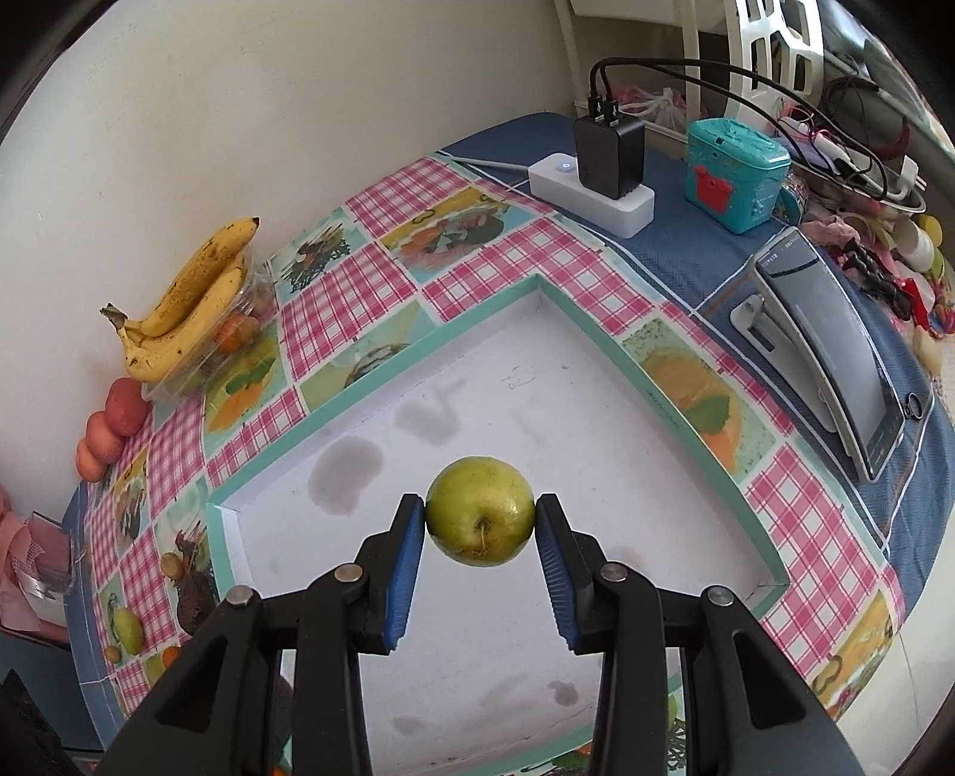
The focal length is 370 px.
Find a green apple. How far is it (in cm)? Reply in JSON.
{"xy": [478, 510], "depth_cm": 10.8}
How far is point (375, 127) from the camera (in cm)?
34.2
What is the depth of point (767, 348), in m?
0.185
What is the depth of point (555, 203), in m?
0.288
